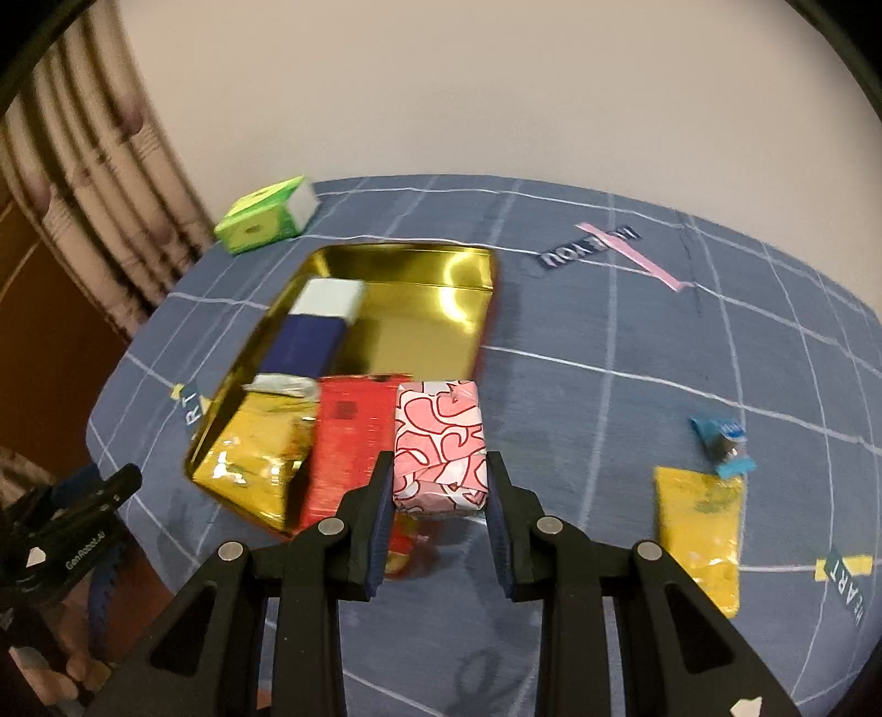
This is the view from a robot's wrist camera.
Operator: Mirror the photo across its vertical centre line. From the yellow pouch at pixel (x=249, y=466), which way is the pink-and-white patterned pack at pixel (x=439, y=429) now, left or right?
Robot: left
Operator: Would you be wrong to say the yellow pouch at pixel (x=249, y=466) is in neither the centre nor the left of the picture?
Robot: yes
